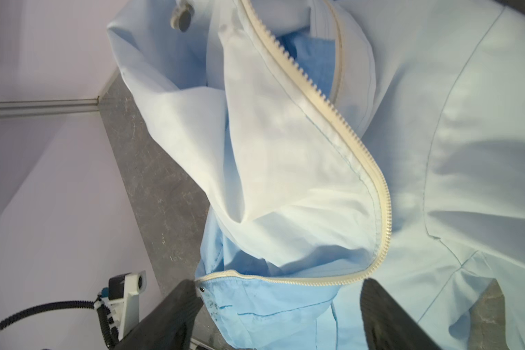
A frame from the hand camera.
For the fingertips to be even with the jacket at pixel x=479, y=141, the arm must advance 9 cm.
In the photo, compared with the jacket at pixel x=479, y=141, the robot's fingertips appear lower.
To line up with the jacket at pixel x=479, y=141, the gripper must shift right.
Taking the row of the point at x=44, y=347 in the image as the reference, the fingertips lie above it.
